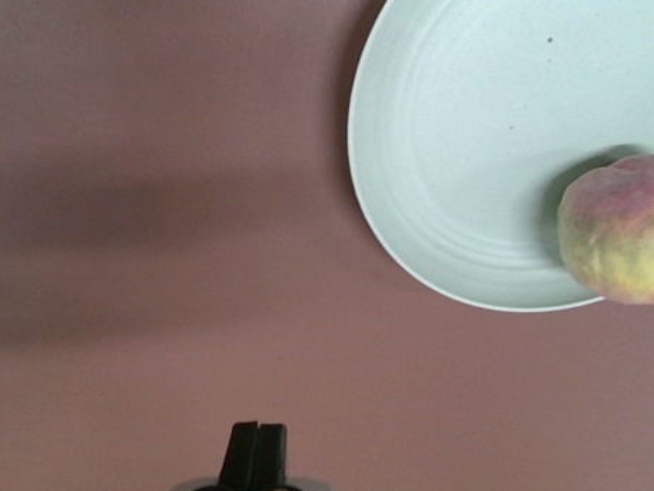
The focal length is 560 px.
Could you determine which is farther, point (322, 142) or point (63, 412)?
point (63, 412)

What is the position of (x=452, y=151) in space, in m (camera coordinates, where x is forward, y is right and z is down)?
(0.306, 0.068, -0.051)

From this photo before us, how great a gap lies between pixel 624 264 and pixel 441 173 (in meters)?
0.101

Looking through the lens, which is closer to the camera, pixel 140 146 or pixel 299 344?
pixel 140 146

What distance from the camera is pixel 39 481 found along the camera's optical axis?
1.355 feet

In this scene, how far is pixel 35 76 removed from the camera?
10.78 inches

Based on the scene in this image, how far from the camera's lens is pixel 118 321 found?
34.9 cm

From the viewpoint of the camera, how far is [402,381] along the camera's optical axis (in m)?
0.389

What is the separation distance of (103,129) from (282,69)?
10.1 centimetres

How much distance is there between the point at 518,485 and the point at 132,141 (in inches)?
15.48

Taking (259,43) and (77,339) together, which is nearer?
(259,43)

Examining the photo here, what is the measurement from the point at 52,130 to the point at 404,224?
19.8 cm

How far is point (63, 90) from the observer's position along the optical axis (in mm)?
278

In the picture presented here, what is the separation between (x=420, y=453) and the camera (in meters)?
0.425

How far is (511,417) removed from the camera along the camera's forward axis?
41.3 cm

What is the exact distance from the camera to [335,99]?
0.292 m

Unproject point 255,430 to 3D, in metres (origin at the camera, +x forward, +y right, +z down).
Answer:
(0.152, -0.020, 0.051)
